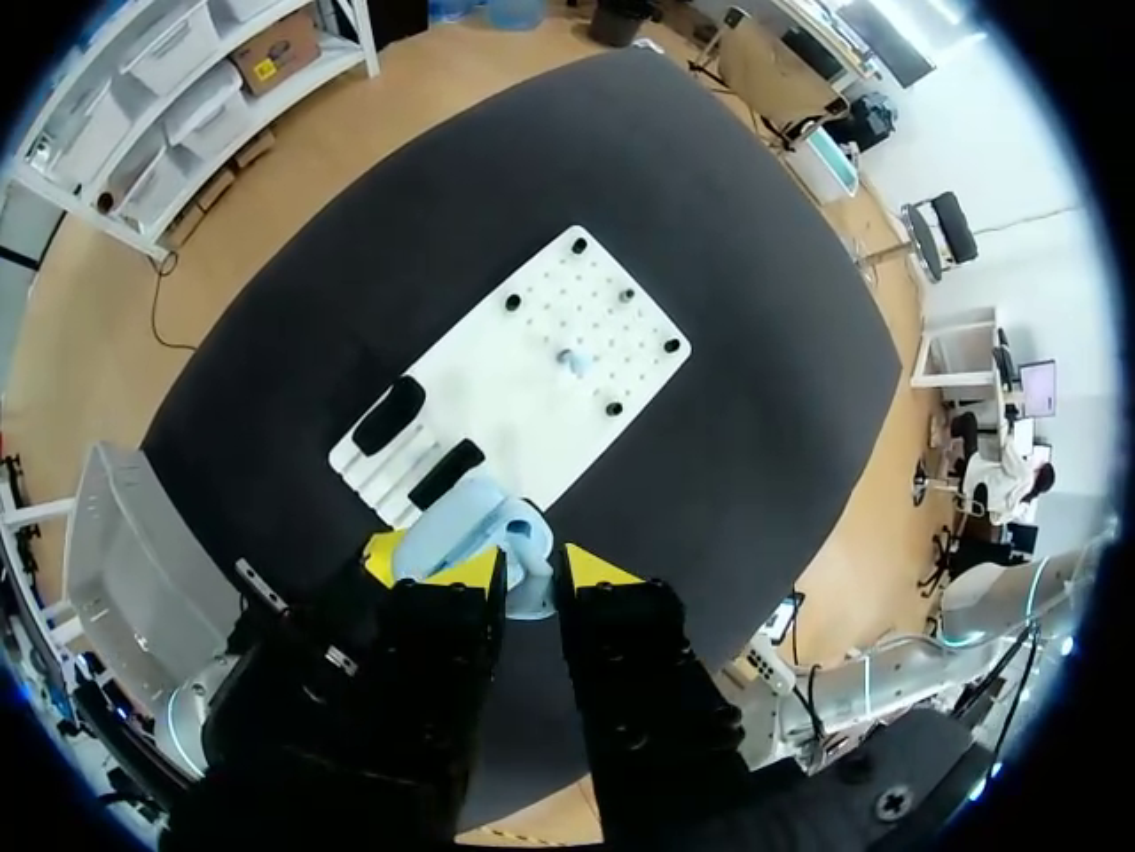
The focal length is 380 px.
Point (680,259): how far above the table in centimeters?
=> 0.0
